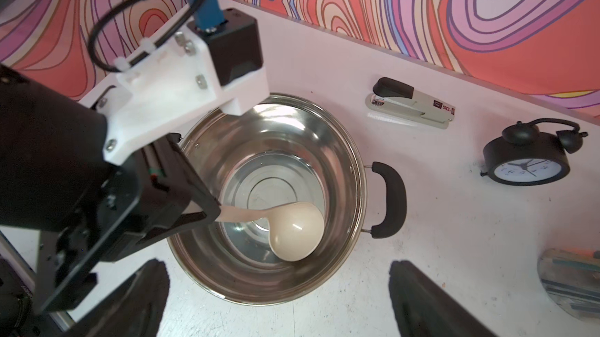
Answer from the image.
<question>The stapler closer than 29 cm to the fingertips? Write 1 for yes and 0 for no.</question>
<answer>0</answer>
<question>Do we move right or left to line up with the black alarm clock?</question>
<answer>right</answer>
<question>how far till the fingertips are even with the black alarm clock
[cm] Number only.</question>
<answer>22.7</answer>
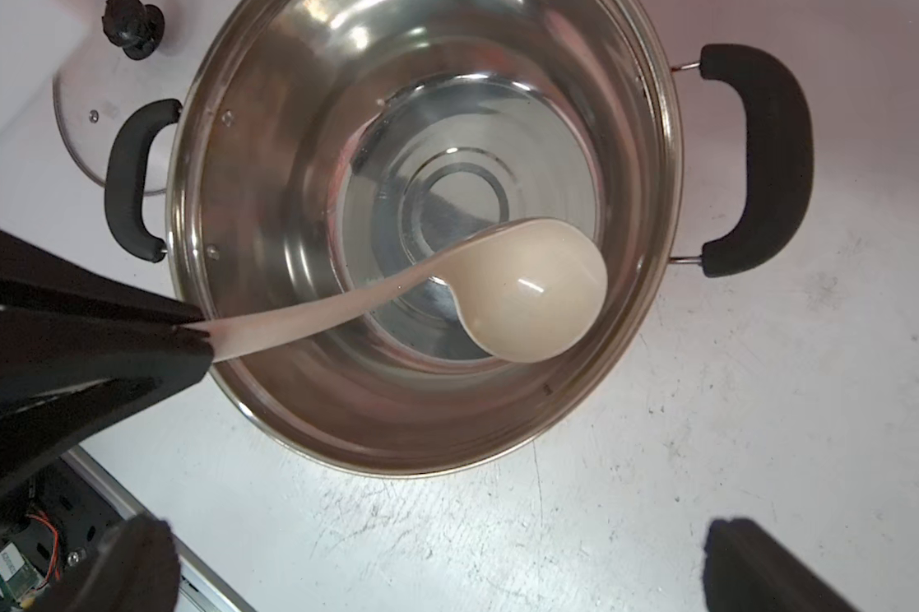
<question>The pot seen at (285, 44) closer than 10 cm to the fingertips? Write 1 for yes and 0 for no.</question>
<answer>0</answer>
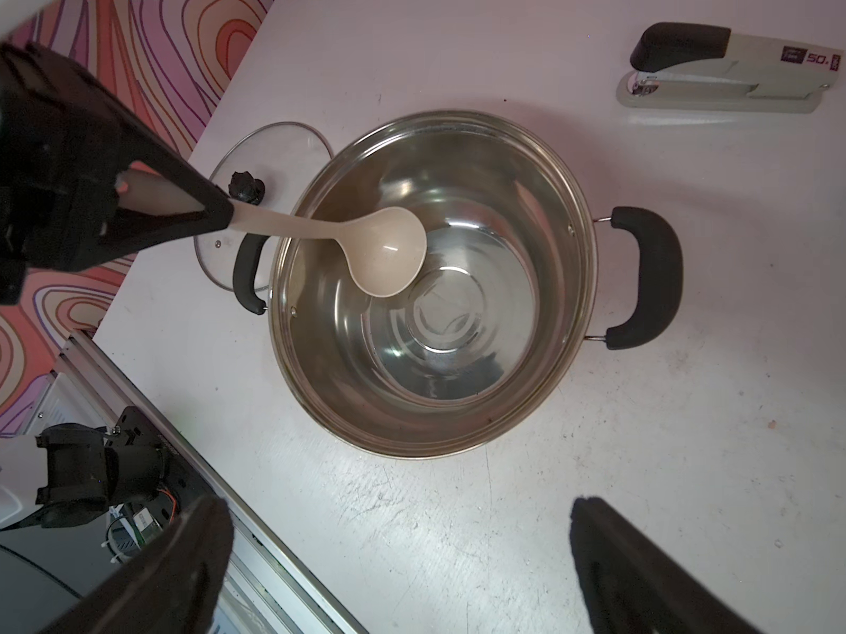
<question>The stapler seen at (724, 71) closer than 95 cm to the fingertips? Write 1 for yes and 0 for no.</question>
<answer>1</answer>
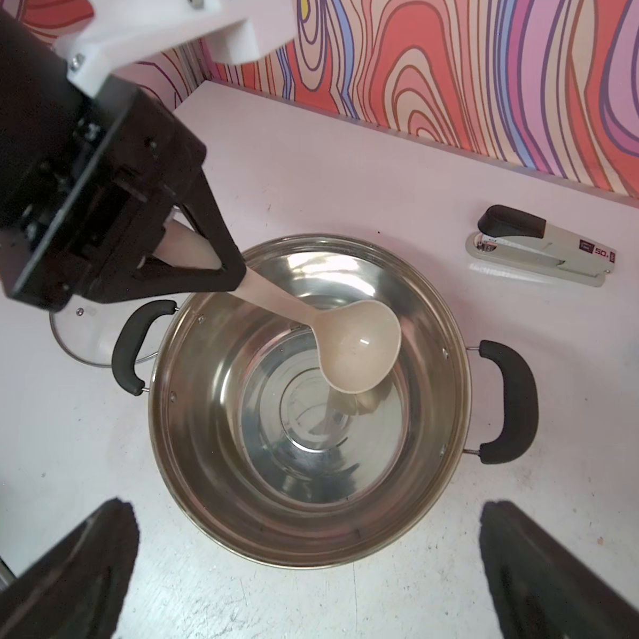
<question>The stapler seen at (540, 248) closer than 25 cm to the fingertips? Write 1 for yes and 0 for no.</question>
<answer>0</answer>
